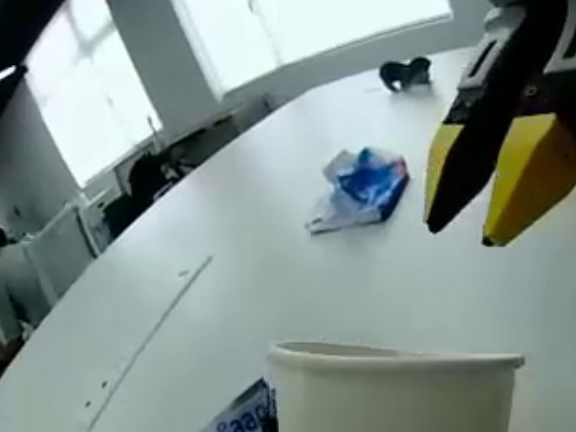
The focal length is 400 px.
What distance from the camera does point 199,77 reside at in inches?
113.84

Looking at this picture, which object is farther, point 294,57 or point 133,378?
point 294,57

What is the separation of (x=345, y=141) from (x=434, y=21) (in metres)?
1.750

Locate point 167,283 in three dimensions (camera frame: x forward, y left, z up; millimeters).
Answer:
(563, 181, -91)

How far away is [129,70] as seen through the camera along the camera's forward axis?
126.09 inches

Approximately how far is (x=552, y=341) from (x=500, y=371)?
0.570 ft

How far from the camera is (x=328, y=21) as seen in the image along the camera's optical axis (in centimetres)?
233.4

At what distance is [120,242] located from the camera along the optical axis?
0.995 metres

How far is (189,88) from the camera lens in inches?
117.25

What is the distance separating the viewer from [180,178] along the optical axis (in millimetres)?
2955

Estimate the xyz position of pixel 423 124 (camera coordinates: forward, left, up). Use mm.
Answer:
(677, -234, 173)

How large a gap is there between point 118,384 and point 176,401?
0.401ft

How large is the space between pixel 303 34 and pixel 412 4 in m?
0.720

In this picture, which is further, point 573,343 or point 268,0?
point 268,0

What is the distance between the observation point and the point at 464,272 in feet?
0.941

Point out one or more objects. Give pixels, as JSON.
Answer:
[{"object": "crumpled blue wrapper", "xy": [360, 189]}]

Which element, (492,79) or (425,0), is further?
(425,0)

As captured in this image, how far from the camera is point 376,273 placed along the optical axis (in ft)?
1.111
